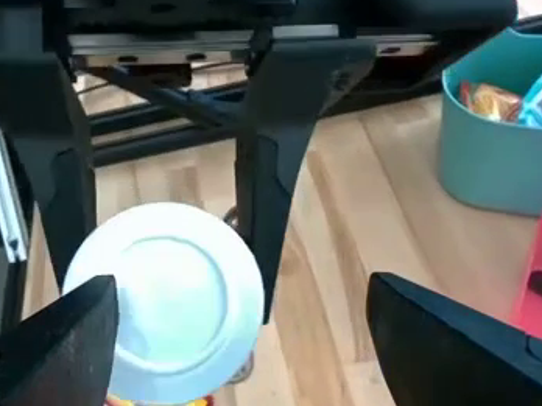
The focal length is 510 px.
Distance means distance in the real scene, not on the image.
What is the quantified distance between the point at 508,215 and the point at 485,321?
43.8 centimetres

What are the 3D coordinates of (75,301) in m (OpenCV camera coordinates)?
(-0.035, 0.017, 0.087)

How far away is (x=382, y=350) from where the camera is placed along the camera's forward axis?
0.336ft

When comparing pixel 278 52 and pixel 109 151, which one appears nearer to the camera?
pixel 278 52

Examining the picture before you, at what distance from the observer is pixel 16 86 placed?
11.3 cm

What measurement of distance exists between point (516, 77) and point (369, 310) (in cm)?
49.8

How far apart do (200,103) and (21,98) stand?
435 mm

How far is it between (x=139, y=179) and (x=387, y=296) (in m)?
0.480

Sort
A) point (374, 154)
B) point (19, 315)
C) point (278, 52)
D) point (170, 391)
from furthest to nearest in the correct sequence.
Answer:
point (374, 154) > point (19, 315) > point (278, 52) > point (170, 391)

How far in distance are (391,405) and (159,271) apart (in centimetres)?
32.5

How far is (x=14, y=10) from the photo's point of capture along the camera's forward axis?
4.66 inches

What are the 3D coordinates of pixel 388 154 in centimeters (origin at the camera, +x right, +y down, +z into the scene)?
(11.8, -4.9, 54.4)

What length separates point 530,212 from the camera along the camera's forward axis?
468mm

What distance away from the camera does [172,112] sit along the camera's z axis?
0.586m

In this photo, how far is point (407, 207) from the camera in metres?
0.499

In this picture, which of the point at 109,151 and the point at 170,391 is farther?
the point at 109,151

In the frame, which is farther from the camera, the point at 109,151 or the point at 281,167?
the point at 109,151

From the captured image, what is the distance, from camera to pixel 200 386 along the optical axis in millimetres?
106

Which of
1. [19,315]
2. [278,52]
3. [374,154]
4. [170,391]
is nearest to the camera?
[170,391]

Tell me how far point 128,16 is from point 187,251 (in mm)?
65

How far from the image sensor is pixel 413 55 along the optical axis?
0.164m

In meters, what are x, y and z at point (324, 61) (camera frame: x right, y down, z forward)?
(0.013, -0.035, 0.129)

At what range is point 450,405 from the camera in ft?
0.267
